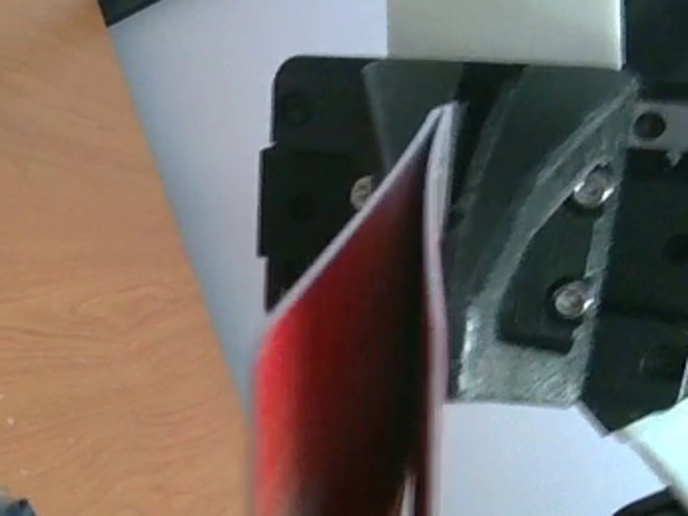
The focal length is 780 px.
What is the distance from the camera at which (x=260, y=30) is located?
949 millimetres

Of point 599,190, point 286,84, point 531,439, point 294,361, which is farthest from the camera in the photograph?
point 531,439

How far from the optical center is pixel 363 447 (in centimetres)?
8.2

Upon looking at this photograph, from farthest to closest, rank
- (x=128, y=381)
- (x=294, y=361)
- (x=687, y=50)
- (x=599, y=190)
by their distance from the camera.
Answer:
(x=128, y=381) → (x=687, y=50) → (x=599, y=190) → (x=294, y=361)

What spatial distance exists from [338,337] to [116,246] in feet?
2.220

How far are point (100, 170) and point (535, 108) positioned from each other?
0.661 m

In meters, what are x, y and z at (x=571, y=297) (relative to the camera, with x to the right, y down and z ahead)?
(0.043, 0.008, 0.153)

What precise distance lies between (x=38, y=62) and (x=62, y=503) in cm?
41.0

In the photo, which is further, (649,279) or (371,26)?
(371,26)

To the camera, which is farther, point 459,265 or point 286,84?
point 286,84

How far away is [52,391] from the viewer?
521mm

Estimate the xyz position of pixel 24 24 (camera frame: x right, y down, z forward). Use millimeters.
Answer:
(-289, -212, 699)

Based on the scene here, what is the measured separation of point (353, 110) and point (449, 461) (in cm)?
78.3

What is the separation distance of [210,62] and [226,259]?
0.771 feet

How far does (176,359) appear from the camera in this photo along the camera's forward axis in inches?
29.54

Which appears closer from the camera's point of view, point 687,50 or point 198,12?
point 687,50

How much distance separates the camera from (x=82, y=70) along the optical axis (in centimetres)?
79.0

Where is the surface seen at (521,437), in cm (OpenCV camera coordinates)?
(19.7, 20.2, 88.7)

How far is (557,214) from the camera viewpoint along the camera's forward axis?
0.152 meters

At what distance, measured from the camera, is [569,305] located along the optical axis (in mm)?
153

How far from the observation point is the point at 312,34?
0.923m

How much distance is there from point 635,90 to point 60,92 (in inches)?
26.20

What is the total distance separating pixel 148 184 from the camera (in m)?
0.852
